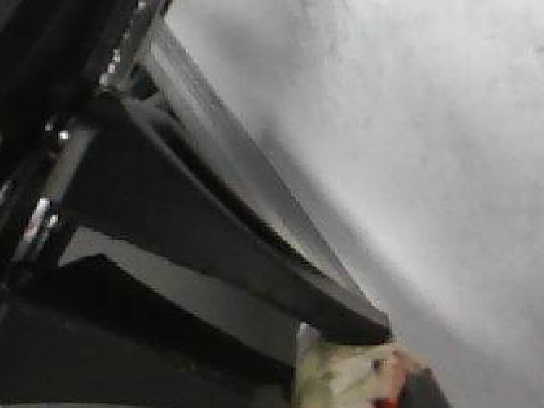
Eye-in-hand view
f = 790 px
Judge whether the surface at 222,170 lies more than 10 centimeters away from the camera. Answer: yes
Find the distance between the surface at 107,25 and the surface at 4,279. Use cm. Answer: about 5.3 centimeters
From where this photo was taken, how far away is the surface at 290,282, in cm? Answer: about 15.0 centimeters
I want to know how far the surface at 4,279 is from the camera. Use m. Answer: about 0.152 meters
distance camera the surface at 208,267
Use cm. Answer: about 14.9 centimeters
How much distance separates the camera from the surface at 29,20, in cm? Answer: about 14.9 centimeters
